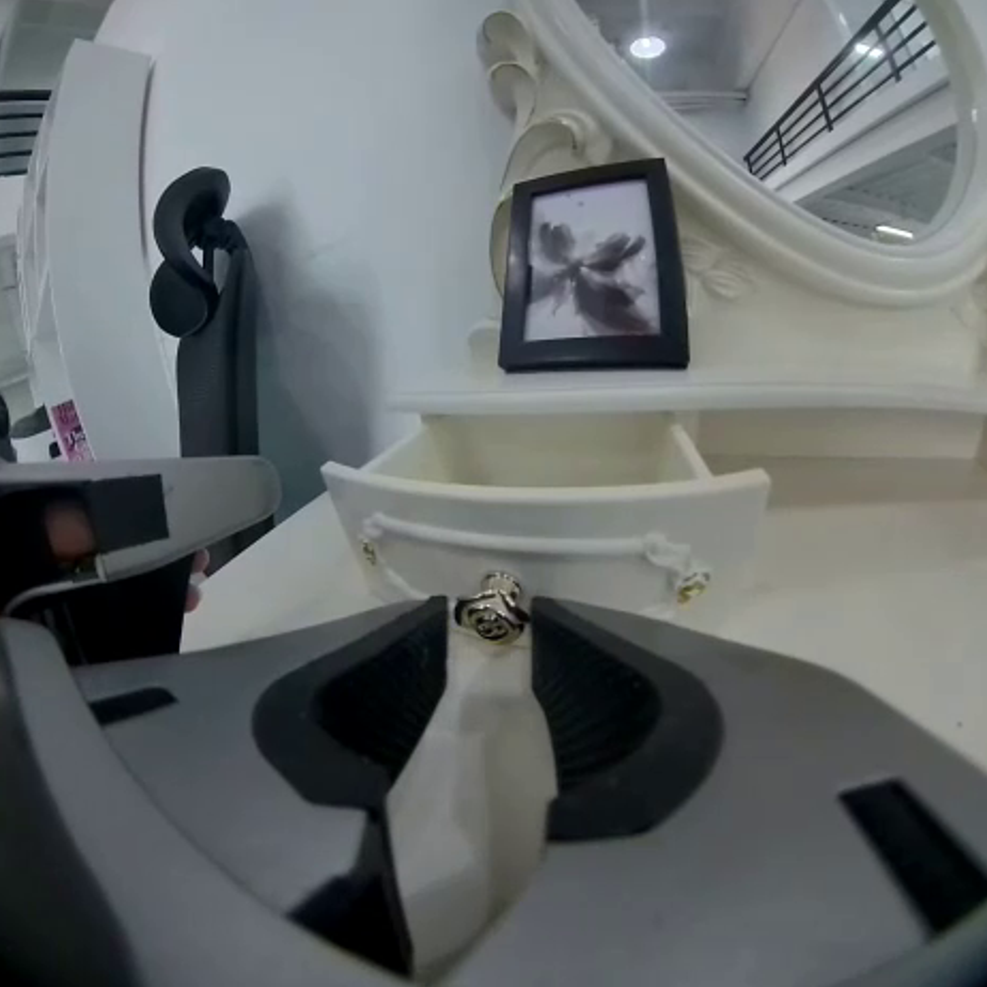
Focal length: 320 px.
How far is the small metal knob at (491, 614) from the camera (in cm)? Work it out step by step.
Real size: about 1.8 cm
Endpoints: (479, 635), (512, 580)
Size in the image = sqrt((512 - 479)^2 + (635 - 580)^2) = 64 px
Distance = focal length * real size / size in the image = 320 * 1.8 / 64 = 9.0 cm
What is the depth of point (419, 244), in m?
0.303
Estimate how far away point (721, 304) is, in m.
0.206
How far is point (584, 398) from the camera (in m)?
0.152
